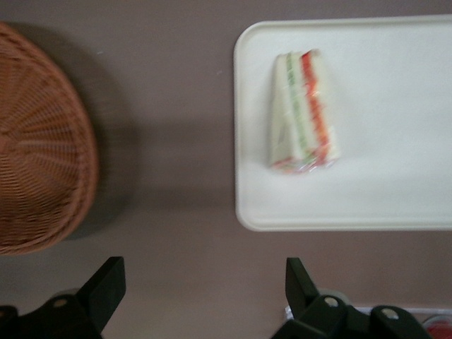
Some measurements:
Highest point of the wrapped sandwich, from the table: 2.3 in
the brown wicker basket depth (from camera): 14.4 in
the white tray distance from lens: 12.9 in
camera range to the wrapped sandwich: 11.8 in
